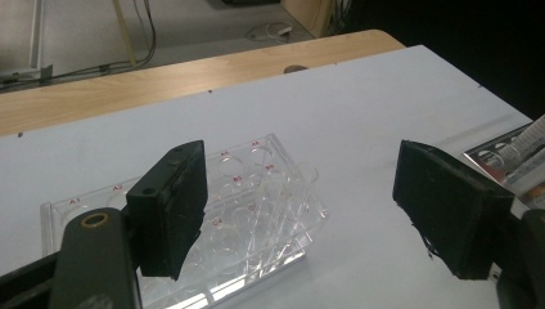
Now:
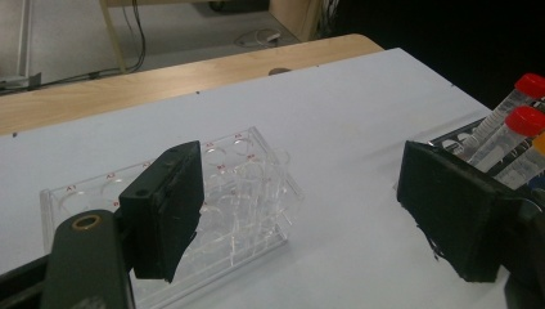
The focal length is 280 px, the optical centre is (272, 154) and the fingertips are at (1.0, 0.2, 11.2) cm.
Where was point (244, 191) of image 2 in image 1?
[263, 207]
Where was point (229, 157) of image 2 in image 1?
[246, 168]
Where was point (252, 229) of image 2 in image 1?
[270, 248]
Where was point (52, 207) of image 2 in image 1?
[53, 223]
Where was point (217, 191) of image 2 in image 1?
[233, 205]
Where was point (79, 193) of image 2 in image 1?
[83, 207]
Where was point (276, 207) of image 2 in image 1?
[298, 226]
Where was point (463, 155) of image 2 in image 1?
[502, 168]
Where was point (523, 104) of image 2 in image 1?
out of view
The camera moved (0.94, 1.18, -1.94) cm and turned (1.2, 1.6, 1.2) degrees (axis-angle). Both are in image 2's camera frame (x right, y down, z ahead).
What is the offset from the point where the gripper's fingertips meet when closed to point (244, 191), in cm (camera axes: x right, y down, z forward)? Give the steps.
Same point in image 1: (263, 207)
Lens distortion: small
With the camera's turn undone = (263, 207) rotated by (-1.2, -1.6, -1.2) degrees = (256, 213)
Parallax in y = 213 − 191 = 22 px
Pixels from centre = 213 − 154 = 59 px
Depth = (focal length × move down − pixels from centre × move ahead) ÷ parallax = (280 × 1.18 − 59 × (-1.94)) ÷ 22 = (330.4 − (-114.46)) ÷ 22 = 444.86 ÷ 22 = 20.2 cm
Right of the camera = (x − centre x) × depth ÷ focal length = (244 − 272) × 20.2 ÷ 280 = -2.0 cm
Down from the camera = (y − centre y) × depth ÷ focal length = (191 − 154) × 20.2 ÷ 280 = 2.7 cm
Offset = (right, down, depth) − fingertips = (-2.0, 2.7, 20.2) − (1.0, 0.2, 11.2) = (-3.0, 2.5, 9.0) cm
If I closed now, would that point be between the fingertips? no
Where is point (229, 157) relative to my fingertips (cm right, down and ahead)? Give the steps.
Same point in image 1: (246, 168)
Lens distortion: small
With the camera's turn undone = (246, 168) rotated by (-1.2, -1.6, -1.2) degrees = (238, 175)
Parallax in y = 175 − 157 = 18 px
Pixels from centre = 175 − 154 = 21 px
Depth = (focal length × move down − pixels from centre × move ahead) ÷ parallax = (280 × 1.18 − 21 × (-1.94)) ÷ 18 = (330.4 − (-40.74)) ÷ 18 = 371.14 ÷ 18 = 20.6 cm
Right of the camera = (x − centre x) × depth ÷ focal length = (229 − 272) × 20.6 ÷ 280 = -3.2 cm
Down from the camera = (y − centre y) × depth ÷ focal length = (157 − 154) × 20.6 ÷ 280 = 0.2 cm
Offset = (right, down, depth) − fingertips = (-3.2, 0.2, 20.6) − (1.0, 0.2, 11.2) = (-4.2, 0.0, 9.4) cm
If I closed now, would that point be between the fingertips? no
